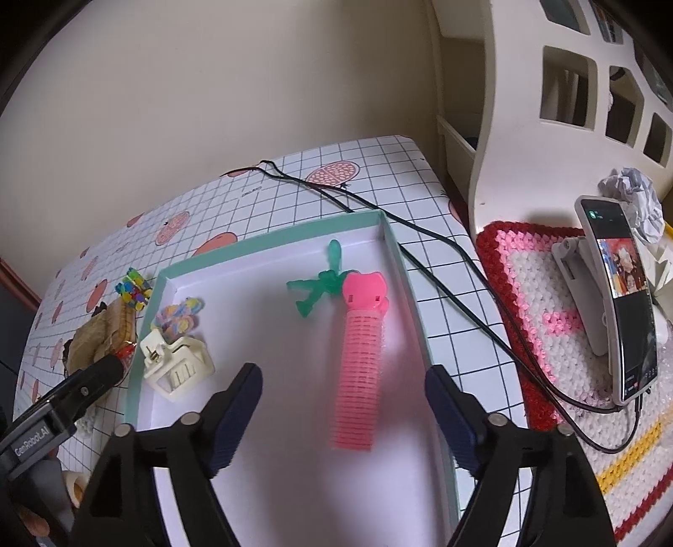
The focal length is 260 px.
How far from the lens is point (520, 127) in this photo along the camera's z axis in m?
0.12

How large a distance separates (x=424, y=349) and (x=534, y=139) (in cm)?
18.1

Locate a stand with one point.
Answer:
[583, 297]

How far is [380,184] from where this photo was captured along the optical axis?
0.877 ft

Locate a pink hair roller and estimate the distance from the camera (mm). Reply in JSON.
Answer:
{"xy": [362, 358], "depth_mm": 138}

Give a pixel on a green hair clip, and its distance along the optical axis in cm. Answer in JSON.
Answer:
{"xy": [320, 286], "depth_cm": 19.0}

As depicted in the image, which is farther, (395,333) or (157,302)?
(157,302)

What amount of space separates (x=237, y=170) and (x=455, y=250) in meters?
0.36

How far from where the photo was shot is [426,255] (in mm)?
200

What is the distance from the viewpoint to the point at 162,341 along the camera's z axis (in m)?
0.15

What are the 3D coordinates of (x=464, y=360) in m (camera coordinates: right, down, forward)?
(0.079, 0.041, 0.149)

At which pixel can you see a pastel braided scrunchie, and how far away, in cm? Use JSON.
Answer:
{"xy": [179, 318], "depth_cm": 18.6}

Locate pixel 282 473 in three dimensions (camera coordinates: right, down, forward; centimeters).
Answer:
(-3.6, 10.9, 13.0)

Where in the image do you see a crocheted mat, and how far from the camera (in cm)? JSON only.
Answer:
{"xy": [547, 303], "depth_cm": 16.2}

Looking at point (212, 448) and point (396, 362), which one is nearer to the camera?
point (212, 448)

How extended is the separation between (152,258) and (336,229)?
0.28 metres

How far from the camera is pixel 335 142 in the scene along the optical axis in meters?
0.41

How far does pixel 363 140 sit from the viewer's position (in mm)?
340

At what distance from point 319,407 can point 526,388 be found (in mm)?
138

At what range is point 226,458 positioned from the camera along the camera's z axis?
0.07 metres

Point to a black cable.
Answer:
[457,248]

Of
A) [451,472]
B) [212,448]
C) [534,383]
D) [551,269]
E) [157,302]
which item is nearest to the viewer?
[212,448]

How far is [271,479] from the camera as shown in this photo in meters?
0.13
